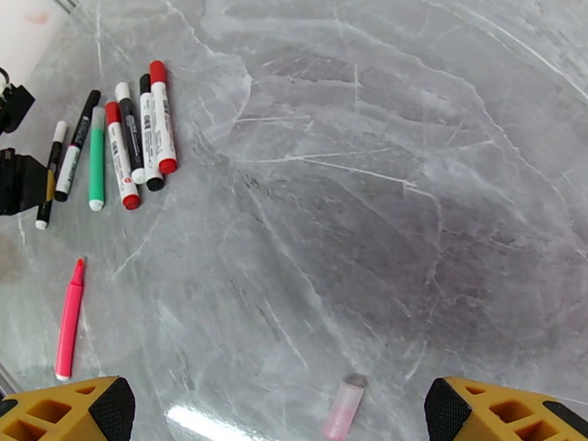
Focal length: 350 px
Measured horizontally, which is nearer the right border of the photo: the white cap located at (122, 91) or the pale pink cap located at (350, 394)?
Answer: the pale pink cap
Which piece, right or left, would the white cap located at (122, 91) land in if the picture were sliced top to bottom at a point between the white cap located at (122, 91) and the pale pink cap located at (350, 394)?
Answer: left
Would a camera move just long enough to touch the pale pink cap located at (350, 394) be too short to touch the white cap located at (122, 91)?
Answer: yes
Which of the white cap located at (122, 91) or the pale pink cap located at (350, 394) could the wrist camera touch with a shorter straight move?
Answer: the pale pink cap
